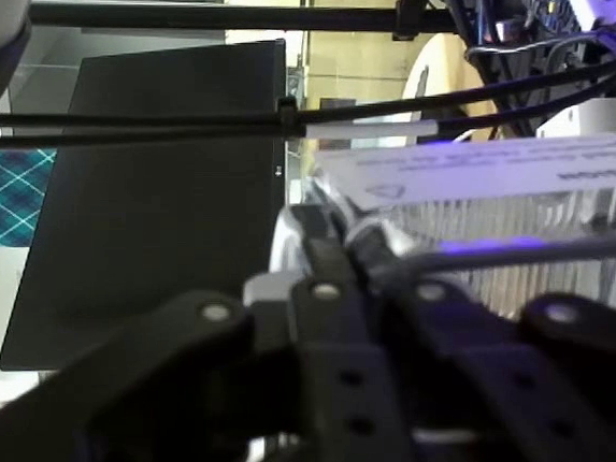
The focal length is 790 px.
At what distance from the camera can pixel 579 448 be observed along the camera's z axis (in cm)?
9.2

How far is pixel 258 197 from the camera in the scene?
1.114 m

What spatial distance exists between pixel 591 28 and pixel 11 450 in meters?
0.489

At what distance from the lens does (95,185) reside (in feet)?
3.858

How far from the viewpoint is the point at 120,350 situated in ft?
0.356

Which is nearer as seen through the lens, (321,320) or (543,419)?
(543,419)

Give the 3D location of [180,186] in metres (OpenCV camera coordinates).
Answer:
(-0.189, -0.065, 1.145)

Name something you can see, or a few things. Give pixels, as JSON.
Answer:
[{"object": "clear container", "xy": [571, 214]}]

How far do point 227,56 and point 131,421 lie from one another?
1.154m

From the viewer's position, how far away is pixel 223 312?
4.69 inches

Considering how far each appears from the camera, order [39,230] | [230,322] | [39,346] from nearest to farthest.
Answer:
[230,322] < [39,346] < [39,230]

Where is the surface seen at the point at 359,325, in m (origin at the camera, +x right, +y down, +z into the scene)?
(0.007, 0.014, 0.120)

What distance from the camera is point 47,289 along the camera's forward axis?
1.069 meters

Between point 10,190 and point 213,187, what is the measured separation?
1.166 metres

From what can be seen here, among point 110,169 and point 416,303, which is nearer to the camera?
point 416,303

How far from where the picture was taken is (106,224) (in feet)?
3.696

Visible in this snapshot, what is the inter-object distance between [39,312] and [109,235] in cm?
14.7

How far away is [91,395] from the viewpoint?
0.098 meters
